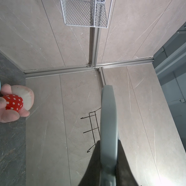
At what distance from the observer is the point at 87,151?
63.7cm

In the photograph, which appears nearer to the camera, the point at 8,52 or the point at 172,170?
the point at 8,52

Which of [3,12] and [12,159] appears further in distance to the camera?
[12,159]

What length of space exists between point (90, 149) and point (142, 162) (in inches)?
13.00

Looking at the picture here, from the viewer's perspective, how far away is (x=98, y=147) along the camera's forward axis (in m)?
0.08

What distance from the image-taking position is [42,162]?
0.62 meters

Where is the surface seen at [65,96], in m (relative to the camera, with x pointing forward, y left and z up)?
(0.719, 0.170, -0.022)

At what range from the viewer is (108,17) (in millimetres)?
294

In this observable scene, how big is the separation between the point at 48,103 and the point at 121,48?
0.57 metres

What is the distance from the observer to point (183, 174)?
1.999ft

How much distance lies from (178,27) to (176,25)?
0.03 meters

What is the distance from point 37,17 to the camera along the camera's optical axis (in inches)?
16.02

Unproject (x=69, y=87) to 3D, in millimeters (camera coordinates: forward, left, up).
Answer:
(738, 153, 38)

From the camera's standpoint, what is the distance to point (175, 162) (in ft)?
2.06

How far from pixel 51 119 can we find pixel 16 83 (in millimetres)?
253

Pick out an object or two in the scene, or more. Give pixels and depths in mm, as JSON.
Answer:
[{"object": "phone case", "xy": [108, 129], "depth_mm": 67}]

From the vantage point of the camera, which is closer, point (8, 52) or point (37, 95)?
point (8, 52)

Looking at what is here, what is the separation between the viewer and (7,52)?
1.781 feet
